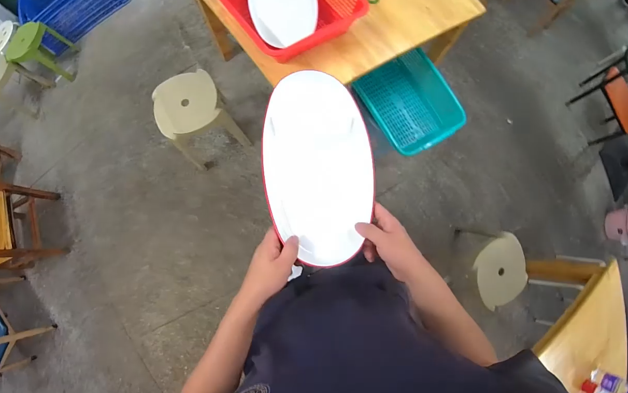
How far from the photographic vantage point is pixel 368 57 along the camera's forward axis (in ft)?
2.568

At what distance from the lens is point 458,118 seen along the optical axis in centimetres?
102.3

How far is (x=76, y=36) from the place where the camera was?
153.5 centimetres

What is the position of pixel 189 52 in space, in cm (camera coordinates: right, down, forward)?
(-65.5, -81.4, 155.6)

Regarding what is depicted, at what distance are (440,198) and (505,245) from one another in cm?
51.6

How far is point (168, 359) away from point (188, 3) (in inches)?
81.84

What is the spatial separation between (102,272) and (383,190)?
1498 millimetres

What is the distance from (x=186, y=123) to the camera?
3.475 ft

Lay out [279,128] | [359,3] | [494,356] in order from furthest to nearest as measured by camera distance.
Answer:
[359,3], [279,128], [494,356]

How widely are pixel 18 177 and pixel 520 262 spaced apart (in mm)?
2720

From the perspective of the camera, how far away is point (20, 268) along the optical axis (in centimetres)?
129.2

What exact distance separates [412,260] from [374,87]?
78.0 centimetres

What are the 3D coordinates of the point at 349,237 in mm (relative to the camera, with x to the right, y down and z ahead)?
(58, 65, 508)

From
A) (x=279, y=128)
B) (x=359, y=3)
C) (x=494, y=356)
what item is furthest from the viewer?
(x=359, y=3)

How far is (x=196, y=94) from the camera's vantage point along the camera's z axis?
106.7cm

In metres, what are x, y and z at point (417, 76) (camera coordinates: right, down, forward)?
(0.390, -0.430, 1.064)

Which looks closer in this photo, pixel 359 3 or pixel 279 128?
pixel 279 128

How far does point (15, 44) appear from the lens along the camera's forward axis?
103.7 centimetres

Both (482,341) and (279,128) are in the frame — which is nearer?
(482,341)

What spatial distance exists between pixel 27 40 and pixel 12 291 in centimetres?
155.8

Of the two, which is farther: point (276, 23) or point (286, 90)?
point (276, 23)

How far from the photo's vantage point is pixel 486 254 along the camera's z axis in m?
1.038

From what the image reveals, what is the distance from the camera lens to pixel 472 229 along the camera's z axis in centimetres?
154.3
